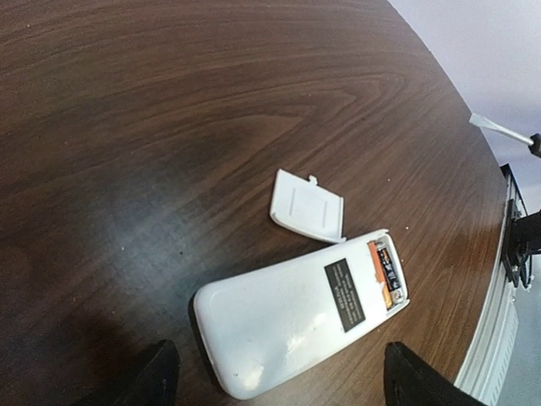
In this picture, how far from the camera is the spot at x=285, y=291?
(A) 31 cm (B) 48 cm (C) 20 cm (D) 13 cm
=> D
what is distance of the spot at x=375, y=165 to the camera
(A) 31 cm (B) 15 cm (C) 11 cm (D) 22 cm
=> D
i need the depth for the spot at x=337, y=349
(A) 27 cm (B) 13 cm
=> B
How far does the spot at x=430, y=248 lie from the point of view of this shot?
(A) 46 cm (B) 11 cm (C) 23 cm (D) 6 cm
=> C
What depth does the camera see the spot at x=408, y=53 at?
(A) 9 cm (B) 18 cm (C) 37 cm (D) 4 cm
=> C
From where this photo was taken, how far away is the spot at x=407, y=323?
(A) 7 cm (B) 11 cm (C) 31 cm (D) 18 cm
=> D
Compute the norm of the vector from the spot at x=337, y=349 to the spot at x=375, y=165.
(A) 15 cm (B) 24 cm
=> A
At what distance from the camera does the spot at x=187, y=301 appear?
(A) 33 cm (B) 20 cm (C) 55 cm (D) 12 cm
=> D
